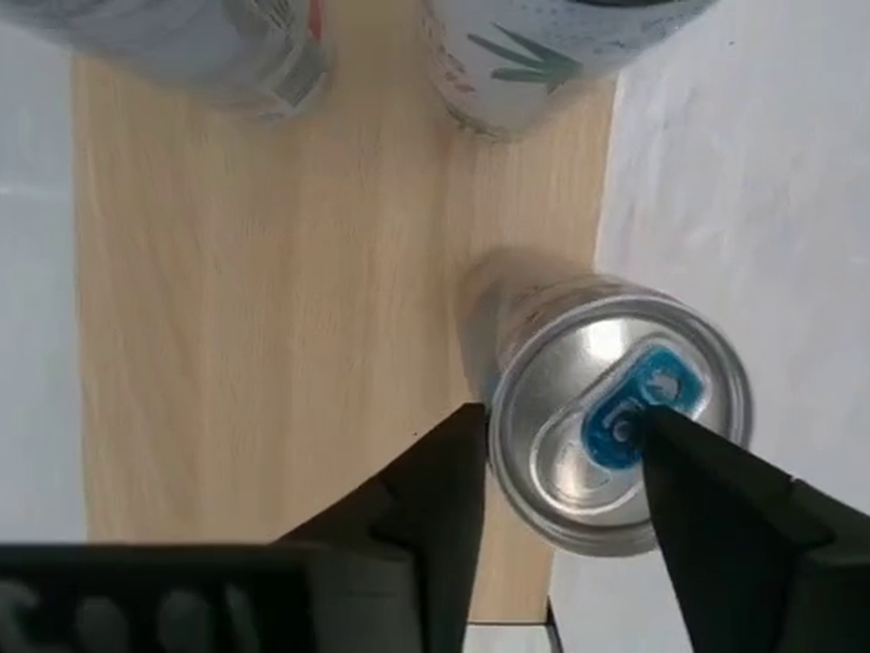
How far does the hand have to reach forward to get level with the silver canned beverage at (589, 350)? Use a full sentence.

Along the tool axis, the silver canned beverage at (589, 350) sits beyond the tool tip by 0.008 meters.

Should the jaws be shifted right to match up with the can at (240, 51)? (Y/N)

N.

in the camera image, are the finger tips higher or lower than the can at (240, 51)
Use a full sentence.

The finger tips are lower in the camera image.

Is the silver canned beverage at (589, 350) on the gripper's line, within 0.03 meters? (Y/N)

Y.

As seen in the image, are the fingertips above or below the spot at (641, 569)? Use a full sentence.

In the image, the fingertips are above the spot at (641, 569).

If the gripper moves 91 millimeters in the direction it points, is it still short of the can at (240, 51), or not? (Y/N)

N.

